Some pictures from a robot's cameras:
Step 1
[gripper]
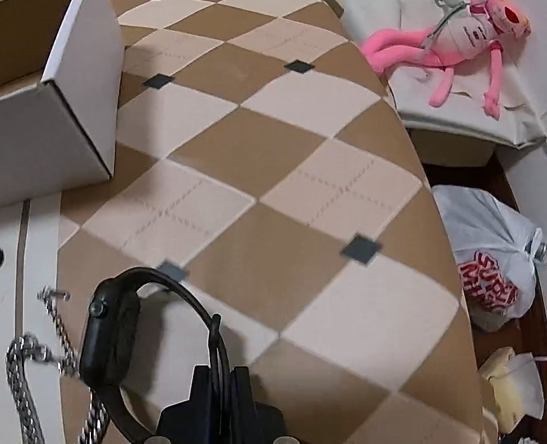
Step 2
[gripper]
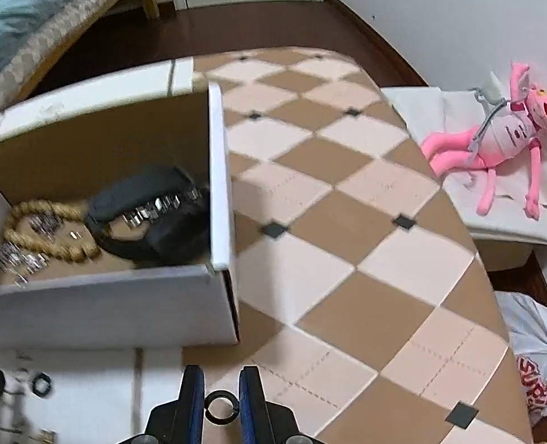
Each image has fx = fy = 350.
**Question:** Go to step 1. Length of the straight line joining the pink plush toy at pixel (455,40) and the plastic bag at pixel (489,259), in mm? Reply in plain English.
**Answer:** Measured point to point, the pink plush toy at pixel (455,40) and the plastic bag at pixel (489,259) are 428 millimetres apart.

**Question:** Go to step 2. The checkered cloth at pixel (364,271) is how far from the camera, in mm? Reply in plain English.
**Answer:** From the lens, the checkered cloth at pixel (364,271) is about 189 millimetres away.

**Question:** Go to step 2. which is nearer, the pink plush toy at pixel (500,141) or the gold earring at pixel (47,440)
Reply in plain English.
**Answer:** Between the pink plush toy at pixel (500,141) and the gold earring at pixel (47,440), the one more in the foreground is the gold earring.

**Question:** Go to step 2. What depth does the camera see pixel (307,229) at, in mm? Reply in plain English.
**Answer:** Pixel (307,229) appears at a camera distance of 207 millimetres.

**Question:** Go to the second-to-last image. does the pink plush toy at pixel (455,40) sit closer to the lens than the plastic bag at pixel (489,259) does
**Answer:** no

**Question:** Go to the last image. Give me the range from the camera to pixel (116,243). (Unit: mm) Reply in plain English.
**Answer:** The scene depth at pixel (116,243) is 153 millimetres.

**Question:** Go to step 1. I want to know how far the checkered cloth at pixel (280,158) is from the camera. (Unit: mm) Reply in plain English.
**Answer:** The camera's distance to the checkered cloth at pixel (280,158) comes out to 167 millimetres.

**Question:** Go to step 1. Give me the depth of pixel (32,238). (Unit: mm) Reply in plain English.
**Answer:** Measured from the camera, pixel (32,238) is 142 millimetres away.

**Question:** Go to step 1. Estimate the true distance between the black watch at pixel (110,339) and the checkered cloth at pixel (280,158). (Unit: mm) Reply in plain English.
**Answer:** A straight line from the black watch at pixel (110,339) to the checkered cloth at pixel (280,158) would be 111 millimetres long.

